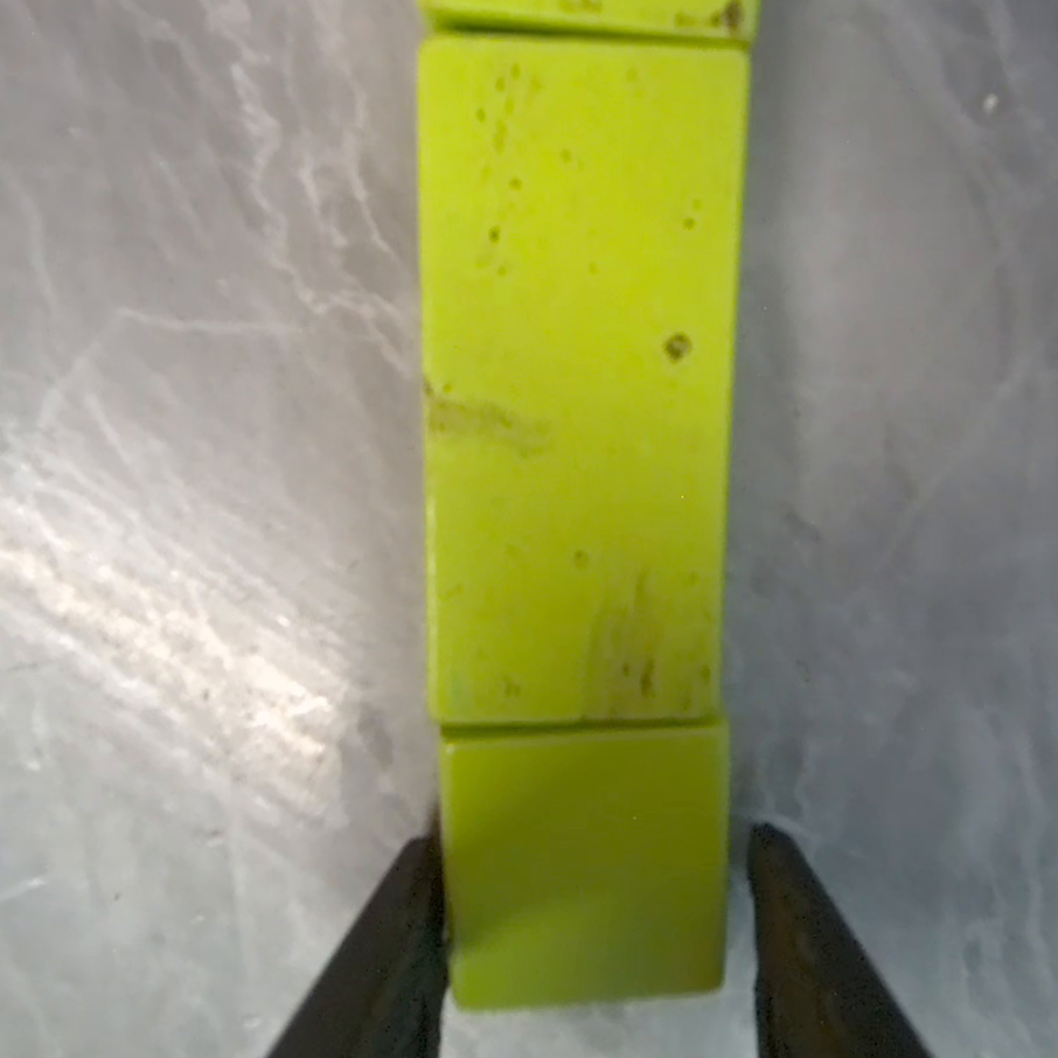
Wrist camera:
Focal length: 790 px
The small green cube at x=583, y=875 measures 0.030m across.
